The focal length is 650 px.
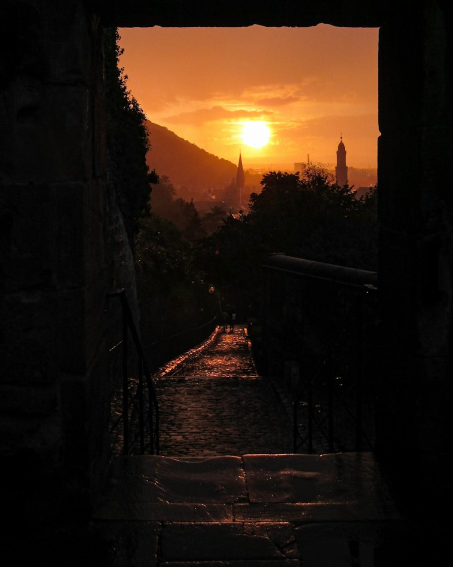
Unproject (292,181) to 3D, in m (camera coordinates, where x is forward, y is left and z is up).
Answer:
(32.27, -3.32, 5.14)

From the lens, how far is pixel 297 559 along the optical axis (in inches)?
109

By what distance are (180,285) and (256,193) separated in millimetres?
9517

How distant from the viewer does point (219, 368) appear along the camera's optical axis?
14.7 metres

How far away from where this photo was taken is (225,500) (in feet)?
10.9

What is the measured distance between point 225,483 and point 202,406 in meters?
5.31

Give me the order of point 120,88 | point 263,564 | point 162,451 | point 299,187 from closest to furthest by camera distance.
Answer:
point 263,564 < point 162,451 < point 120,88 < point 299,187

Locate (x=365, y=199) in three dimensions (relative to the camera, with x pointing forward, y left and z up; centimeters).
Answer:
(2870, -622, 374)

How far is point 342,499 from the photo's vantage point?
3329 millimetres

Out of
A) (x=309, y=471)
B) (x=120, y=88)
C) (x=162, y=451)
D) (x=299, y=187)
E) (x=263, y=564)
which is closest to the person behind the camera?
(x=263, y=564)

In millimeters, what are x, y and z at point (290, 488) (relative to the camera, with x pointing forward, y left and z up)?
(3483, -342, -1089)

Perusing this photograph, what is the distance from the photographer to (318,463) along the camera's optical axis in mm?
3805

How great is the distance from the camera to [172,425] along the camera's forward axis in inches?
310

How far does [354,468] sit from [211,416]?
4.68 m

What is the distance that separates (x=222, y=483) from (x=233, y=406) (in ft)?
17.2

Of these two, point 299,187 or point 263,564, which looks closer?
point 263,564

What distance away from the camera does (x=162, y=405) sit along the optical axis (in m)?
8.86

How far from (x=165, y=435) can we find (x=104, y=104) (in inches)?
180

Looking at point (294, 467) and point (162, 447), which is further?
point (162, 447)

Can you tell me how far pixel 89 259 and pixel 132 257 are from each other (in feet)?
39.6

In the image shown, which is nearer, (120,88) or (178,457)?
(178,457)

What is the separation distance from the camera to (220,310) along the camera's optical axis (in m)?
32.2

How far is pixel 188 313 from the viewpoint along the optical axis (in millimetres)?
24580
